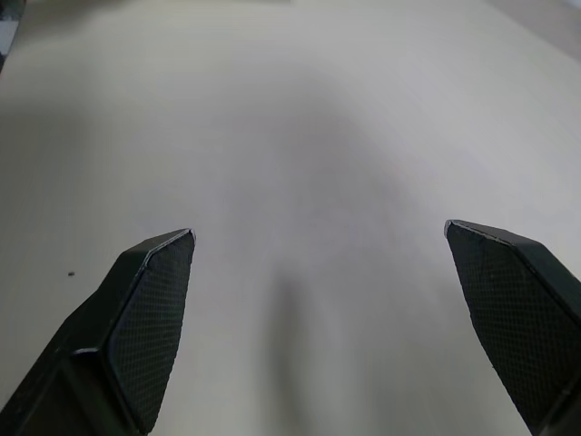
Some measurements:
Q: Pick the farther one: the spot at (x=359, y=222) or the spot at (x=558, y=373).
A: The spot at (x=359, y=222) is further away.
Q: Pick the farther one: the spot at (x=278, y=321) or the spot at (x=477, y=329).
A: The spot at (x=278, y=321) is further away.
Q: Tell me how far into the scene the spot at (x=354, y=291) sits, measured from the camera.
A: Depth: 16.5 cm.
